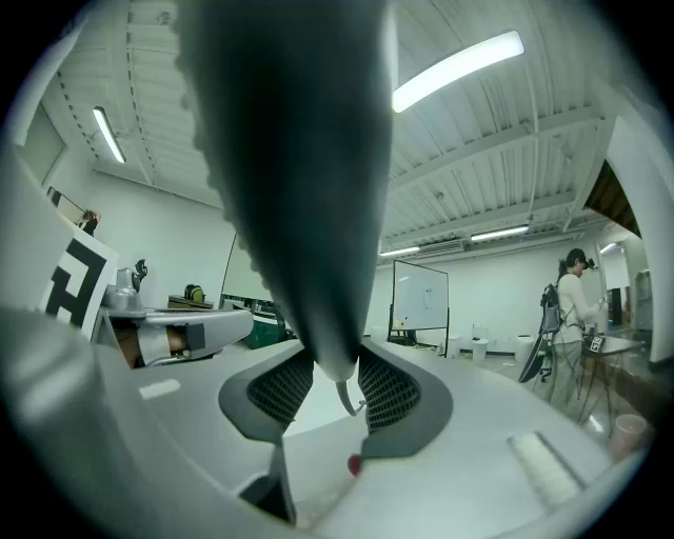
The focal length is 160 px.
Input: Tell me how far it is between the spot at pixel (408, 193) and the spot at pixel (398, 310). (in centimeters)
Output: 183.2 centimeters
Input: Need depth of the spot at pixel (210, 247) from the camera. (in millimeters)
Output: 2901 millimeters
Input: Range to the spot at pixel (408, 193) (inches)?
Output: 92.4 inches
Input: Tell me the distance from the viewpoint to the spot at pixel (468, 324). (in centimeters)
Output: 323.2 centimeters
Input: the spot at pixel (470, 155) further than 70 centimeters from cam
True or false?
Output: true
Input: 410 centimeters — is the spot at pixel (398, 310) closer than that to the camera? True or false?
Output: true
